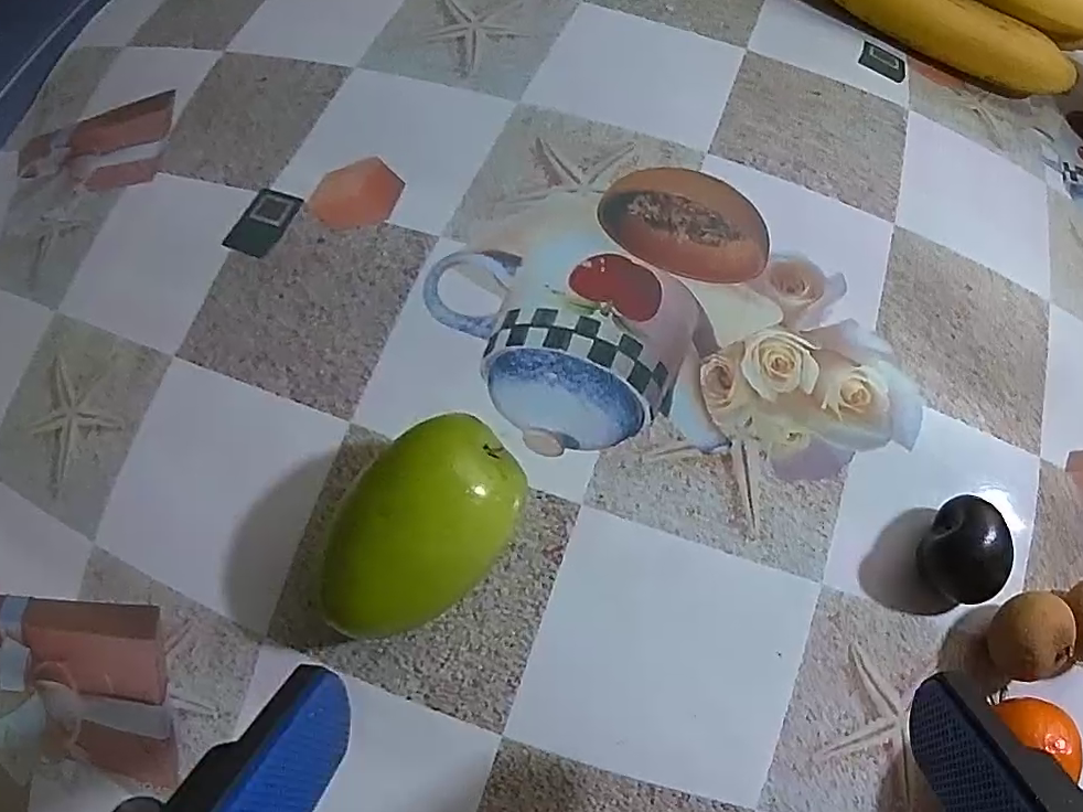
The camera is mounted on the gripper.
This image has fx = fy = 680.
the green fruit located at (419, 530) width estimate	3 cm
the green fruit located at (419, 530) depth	13 cm
